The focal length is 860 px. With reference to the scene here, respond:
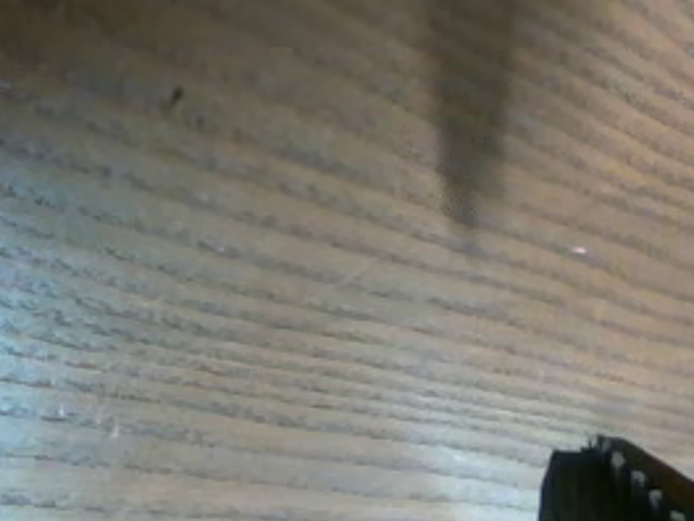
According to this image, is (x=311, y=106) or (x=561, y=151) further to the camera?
(x=561, y=151)

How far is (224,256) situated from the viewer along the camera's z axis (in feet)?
0.338

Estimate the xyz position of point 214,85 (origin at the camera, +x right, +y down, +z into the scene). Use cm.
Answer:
(-1.4, -1.9, 9.0)

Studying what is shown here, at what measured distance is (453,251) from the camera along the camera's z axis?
0.124m

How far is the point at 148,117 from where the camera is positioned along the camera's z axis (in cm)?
8.8

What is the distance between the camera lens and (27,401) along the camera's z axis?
9.9cm

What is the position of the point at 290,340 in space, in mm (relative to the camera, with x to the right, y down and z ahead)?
(-8, 11, 116)

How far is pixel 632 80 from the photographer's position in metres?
0.125

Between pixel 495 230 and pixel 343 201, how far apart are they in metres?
0.028

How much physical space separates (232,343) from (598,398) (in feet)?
0.273

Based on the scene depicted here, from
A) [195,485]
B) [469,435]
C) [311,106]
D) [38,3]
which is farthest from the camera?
[469,435]

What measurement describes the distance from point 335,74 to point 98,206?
0.031 meters

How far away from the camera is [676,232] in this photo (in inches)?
5.95

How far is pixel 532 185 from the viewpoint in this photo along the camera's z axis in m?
0.125

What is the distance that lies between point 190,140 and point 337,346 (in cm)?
4.2

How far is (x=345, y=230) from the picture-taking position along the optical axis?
11.1 cm

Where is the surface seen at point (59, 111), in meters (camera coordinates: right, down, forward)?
(-0.029, -0.015, 0.082)

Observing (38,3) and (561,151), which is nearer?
(38,3)

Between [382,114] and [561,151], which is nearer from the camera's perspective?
[382,114]

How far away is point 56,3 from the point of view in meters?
0.076

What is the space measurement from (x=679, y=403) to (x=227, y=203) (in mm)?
121

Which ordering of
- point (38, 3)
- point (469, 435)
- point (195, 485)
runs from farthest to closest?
point (469, 435)
point (195, 485)
point (38, 3)
